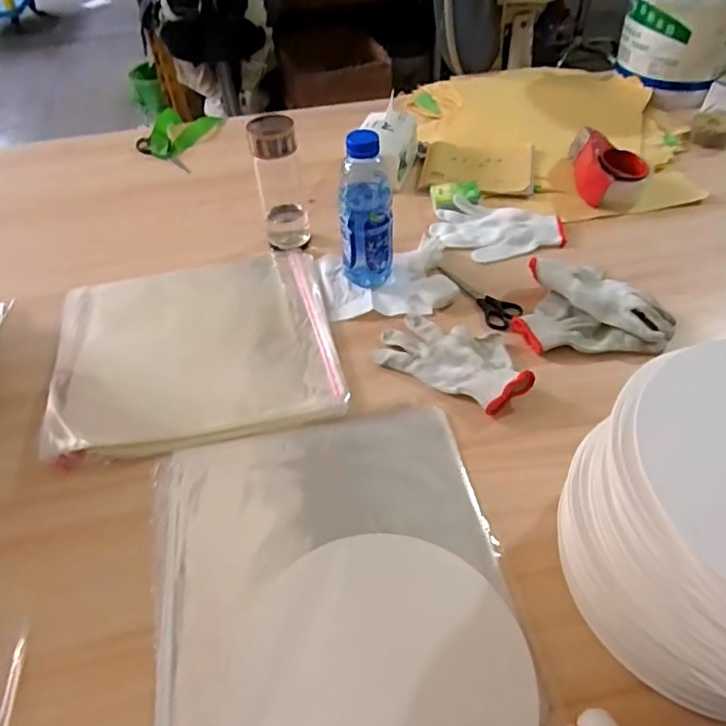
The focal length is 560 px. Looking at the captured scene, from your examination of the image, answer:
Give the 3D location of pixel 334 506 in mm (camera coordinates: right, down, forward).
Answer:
(-28, 145, 564)

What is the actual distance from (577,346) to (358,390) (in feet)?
0.88

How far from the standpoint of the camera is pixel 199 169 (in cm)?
103.2

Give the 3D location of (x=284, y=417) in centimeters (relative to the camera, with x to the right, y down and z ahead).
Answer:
(-8.9, 6.1, 63.0)

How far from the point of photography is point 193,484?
1.894ft

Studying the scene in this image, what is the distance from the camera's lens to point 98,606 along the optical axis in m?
0.50

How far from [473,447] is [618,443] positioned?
0.20m

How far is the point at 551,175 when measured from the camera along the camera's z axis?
939 mm

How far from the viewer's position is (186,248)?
2.929 ft

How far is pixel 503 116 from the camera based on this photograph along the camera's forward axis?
1.05 m

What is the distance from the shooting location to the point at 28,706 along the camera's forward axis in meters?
0.45

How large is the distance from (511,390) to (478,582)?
8.55 inches

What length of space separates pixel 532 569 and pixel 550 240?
1.651 feet

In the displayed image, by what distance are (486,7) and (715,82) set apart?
0.49 m

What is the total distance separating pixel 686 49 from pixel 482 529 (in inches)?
40.53

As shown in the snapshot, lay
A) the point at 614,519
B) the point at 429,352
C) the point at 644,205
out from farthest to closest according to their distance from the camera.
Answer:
1. the point at 644,205
2. the point at 429,352
3. the point at 614,519

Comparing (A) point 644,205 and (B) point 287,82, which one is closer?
(A) point 644,205

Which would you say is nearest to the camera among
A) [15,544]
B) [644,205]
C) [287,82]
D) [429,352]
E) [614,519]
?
[614,519]

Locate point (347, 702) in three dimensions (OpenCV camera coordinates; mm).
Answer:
(-12, 270, 445)

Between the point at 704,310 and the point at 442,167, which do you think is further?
the point at 442,167

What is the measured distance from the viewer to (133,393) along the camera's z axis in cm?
65.3

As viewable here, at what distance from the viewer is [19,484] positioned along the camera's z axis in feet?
1.93

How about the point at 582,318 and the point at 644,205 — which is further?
the point at 644,205
